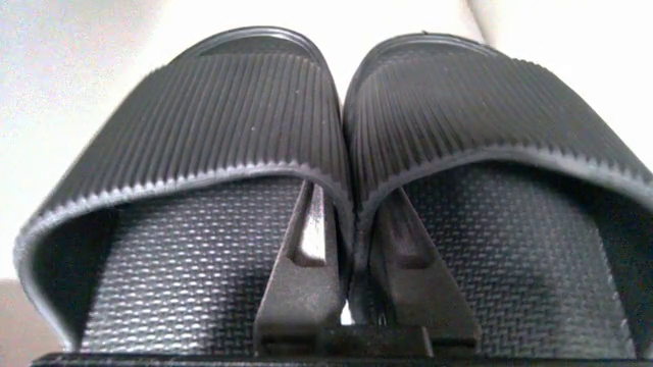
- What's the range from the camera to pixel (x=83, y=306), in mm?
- 111 mm
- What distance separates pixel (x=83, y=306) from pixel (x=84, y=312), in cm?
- 0.2 cm
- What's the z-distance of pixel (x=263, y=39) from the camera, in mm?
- 164 mm
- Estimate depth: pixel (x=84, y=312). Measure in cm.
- 11.1 cm
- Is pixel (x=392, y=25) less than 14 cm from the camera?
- no
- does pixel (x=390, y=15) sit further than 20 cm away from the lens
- yes
